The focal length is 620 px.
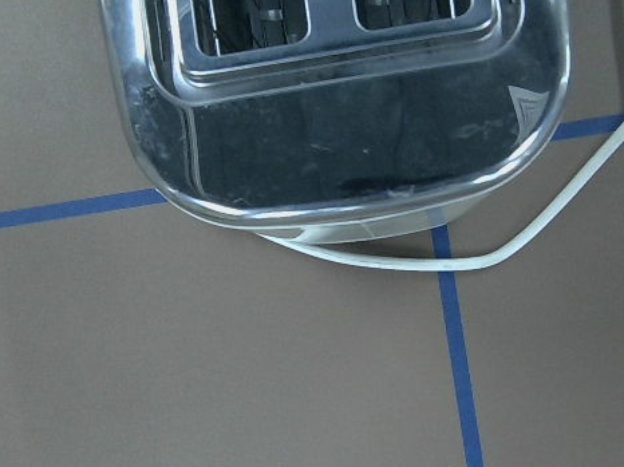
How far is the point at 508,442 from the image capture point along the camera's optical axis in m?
0.362

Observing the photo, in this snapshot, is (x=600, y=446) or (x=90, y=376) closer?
(x=600, y=446)

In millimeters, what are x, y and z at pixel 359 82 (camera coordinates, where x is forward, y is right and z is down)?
(200, 15, -48)

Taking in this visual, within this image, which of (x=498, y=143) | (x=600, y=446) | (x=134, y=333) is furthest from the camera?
(x=134, y=333)

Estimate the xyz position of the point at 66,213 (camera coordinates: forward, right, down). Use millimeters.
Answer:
(409, -157, -13)

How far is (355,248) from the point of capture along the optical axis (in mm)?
379

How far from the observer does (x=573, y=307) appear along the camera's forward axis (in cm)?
36.1

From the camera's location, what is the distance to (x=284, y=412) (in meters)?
0.382

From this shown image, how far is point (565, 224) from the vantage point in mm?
364

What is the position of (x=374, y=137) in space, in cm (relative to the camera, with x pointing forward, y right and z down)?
(19.9, 2.0, -3.1)

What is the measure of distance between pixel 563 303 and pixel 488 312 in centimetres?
4.5

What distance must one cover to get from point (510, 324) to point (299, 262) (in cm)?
13.4

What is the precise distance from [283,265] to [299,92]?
196 millimetres

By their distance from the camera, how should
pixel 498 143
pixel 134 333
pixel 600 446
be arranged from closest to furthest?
1. pixel 498 143
2. pixel 600 446
3. pixel 134 333

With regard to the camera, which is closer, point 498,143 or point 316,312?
point 498,143

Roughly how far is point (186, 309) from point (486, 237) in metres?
0.191

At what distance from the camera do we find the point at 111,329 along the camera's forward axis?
1.313ft

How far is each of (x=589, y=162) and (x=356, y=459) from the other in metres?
0.227

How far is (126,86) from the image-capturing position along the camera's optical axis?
212 millimetres

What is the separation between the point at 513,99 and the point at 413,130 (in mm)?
33

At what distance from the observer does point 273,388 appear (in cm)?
38.4

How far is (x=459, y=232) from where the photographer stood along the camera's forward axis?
37.3 cm

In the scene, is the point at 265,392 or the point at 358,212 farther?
the point at 265,392
